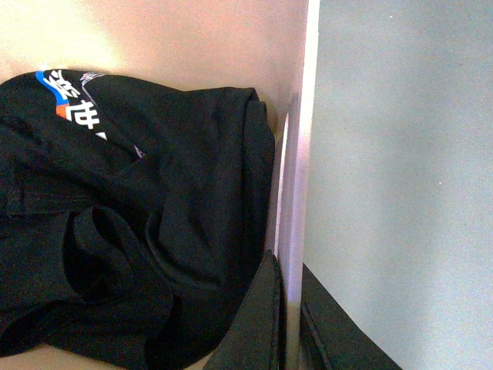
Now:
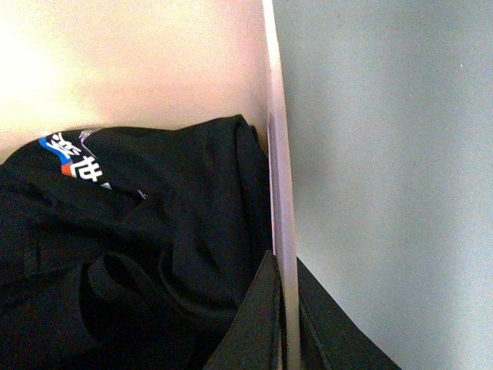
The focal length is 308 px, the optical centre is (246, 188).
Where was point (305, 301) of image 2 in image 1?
on the gripper
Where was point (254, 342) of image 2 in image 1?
on the gripper
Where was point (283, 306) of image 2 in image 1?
on the gripper
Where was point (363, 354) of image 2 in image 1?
on the gripper
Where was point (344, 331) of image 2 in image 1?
on the gripper
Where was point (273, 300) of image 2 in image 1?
on the gripper
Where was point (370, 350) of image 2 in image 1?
on the gripper
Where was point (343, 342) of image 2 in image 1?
on the gripper
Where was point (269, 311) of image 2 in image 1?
on the gripper
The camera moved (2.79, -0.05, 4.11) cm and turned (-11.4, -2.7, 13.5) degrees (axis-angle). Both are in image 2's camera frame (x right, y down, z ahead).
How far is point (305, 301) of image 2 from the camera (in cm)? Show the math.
In image 1: it moves with the camera, so can't triangulate
Estimated depth: about 7.5 cm
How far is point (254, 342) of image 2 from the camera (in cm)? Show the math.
In image 1: it moves with the camera, so can't triangulate
Estimated depth: about 6.4 cm
